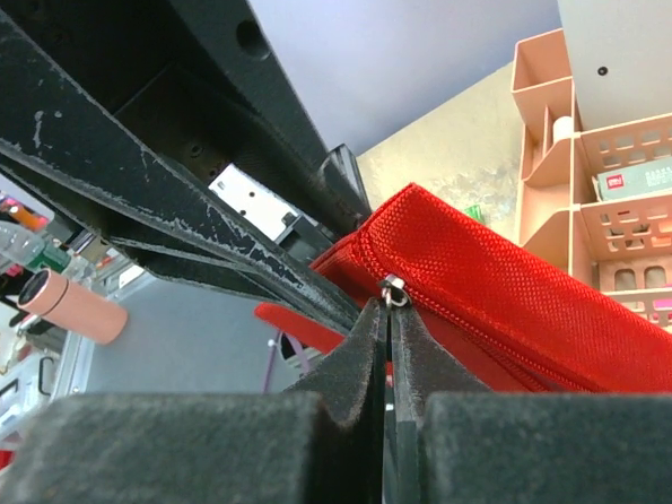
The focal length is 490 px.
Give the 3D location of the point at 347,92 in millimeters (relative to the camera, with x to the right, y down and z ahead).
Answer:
(17, -225, 694)

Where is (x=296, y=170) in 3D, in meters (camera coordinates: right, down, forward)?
(-0.011, -0.023, 0.144)

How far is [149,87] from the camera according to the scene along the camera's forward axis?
5.65 inches

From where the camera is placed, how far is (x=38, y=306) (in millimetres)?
734

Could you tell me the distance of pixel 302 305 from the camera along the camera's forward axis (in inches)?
5.64

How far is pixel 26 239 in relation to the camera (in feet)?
3.23

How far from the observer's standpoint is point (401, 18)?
0.62 meters

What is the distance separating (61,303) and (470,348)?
75.2 centimetres

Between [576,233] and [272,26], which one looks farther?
[272,26]

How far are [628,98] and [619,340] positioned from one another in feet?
1.14

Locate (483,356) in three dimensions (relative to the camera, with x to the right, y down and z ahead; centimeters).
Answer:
(4.3, 3.0, 13.7)

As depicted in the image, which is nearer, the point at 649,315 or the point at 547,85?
the point at 649,315

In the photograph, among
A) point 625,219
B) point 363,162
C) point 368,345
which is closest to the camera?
point 368,345

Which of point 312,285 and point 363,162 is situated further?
point 363,162

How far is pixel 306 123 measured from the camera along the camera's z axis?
138mm

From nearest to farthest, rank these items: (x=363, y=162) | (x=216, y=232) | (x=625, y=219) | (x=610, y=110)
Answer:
(x=216, y=232) < (x=625, y=219) < (x=610, y=110) < (x=363, y=162)

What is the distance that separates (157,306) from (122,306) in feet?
0.28

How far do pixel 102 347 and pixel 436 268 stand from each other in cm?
81.4

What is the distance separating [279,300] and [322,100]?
593mm

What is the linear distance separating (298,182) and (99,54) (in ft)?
0.19

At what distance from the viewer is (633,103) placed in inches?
15.60

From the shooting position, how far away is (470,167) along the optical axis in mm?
586

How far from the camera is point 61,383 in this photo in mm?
832
